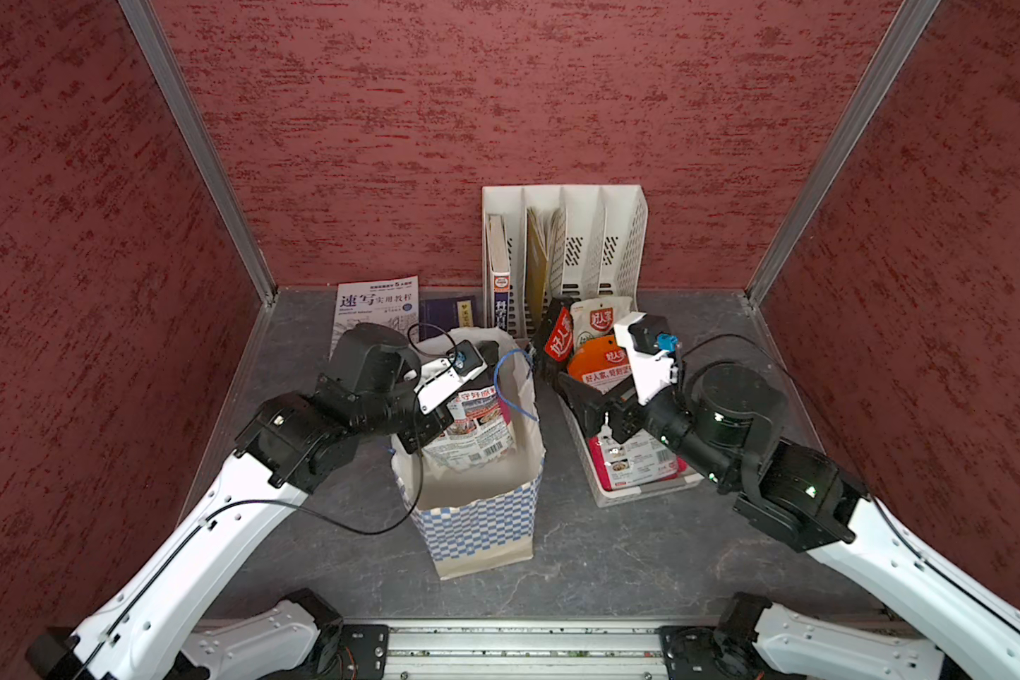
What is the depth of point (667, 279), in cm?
125.2
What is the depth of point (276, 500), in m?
0.423
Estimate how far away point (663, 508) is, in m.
0.901
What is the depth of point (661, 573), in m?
0.832
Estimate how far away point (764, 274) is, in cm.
120.8
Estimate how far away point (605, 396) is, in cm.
53.3
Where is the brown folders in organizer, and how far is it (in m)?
(544, 248), 0.986 m
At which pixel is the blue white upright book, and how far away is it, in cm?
(500, 263), 93.4 cm
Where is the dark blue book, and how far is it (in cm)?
(434, 315), 117.1 cm
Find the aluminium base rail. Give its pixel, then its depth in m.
(426, 657), 0.765 m
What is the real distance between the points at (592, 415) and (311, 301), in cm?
88.0
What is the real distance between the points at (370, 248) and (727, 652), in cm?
99.2
